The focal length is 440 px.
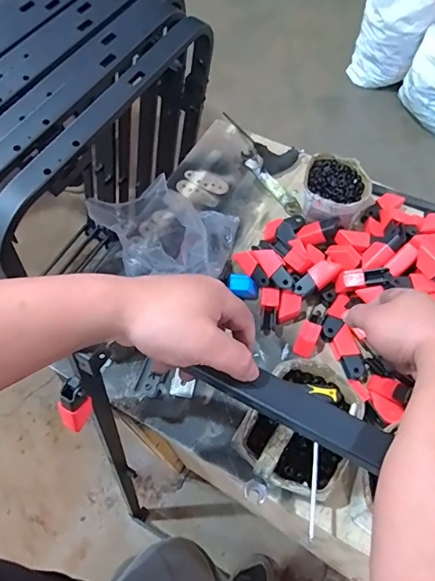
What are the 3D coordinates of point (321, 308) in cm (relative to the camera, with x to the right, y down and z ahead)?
(17.5, 3.1, 73.1)

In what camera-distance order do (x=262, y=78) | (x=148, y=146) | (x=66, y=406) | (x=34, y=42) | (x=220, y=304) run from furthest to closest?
(x=262, y=78)
(x=148, y=146)
(x=34, y=42)
(x=66, y=406)
(x=220, y=304)

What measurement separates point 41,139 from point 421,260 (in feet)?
1.862

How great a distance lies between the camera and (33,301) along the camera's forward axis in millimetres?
295

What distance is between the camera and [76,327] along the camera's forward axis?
11.83 inches

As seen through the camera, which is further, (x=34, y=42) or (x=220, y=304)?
(x=34, y=42)

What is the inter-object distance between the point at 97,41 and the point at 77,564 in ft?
4.116

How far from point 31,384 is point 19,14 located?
1.129 m

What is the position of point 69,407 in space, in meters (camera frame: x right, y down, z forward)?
(-0.182, 0.144, 0.535)

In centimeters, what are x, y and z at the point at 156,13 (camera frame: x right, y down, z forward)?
(-9.1, -40.9, 64.4)

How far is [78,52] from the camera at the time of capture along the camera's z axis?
0.595 m

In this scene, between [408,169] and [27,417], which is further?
[408,169]

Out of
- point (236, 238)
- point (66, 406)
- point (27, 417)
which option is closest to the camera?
point (66, 406)

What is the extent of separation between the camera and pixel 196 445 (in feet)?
2.064

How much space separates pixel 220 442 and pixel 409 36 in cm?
225.8

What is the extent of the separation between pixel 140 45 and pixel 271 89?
1.789m

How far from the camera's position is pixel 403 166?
82.80 inches

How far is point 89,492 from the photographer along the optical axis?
4.225 ft

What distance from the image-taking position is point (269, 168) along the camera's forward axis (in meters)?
0.882

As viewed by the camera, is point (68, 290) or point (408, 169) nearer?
point (68, 290)

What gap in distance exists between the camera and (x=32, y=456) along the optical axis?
4.378ft

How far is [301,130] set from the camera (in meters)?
2.183

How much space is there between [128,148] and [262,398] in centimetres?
98.9
